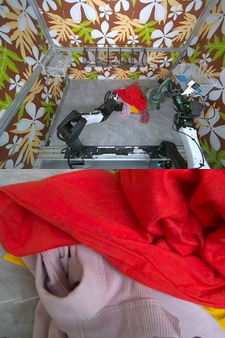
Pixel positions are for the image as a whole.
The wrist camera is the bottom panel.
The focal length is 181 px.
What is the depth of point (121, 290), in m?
0.154
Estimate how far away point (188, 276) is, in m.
0.158
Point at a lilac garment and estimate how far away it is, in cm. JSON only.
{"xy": [111, 319], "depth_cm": 14.1}
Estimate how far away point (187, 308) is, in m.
0.153
